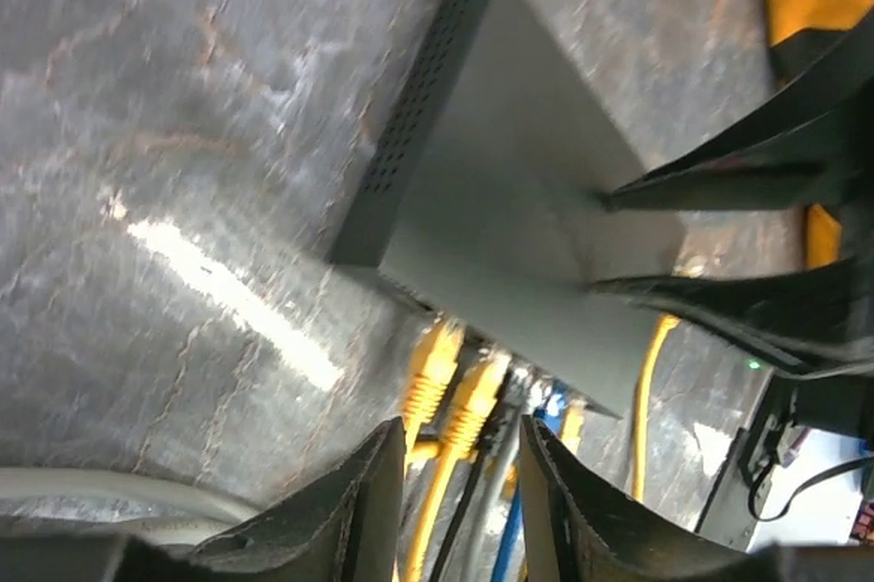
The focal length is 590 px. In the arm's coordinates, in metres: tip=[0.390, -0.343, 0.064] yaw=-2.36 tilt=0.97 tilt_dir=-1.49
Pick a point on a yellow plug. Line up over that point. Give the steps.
Yellow plug: pixel (433, 365)
Going straight down, the gripper lands at: (343, 390)
Offset right in the picture: about 0.022 m
Offset up in the picture: about 0.008 m
Picture right, in the arm's axes = (cos(yaw), sin(yaw)) = (cos(-2.36), sin(-2.36)) = (-0.710, -0.704)
Picture up, in the arm's axes = (-sin(yaw), cos(yaw)) = (0.704, -0.710)
Move = offset right * picture right + offset up * picture up = 0.022 * (-0.710, -0.704) + 0.008 * (0.704, -0.710) = (-0.010, -0.021) m
Goal = tip + move = (0.390, -0.343) + (-0.010, -0.021) = (0.380, -0.364) m
Distance to move = sqrt((-0.010)^2 + (-0.021)^2) = 0.023 m
Lined up already (within 0.02 m)? 0.023 >= 0.02, so no
